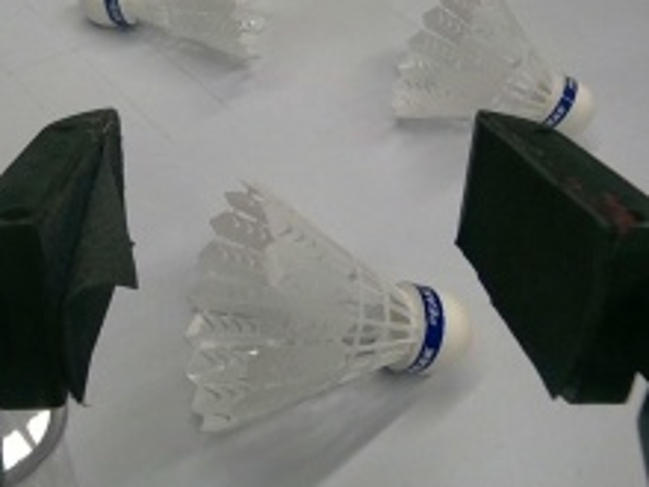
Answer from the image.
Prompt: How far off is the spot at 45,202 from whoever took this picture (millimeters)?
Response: Roughly 77 mm

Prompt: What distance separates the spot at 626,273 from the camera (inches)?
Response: Roughly 3.3 in

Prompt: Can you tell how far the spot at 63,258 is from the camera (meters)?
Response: Roughly 0.082 m

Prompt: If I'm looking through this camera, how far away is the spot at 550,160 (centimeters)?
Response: Roughly 9.7 cm

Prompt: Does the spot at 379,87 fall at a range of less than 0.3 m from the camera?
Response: No

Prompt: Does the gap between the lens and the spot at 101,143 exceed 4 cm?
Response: Yes

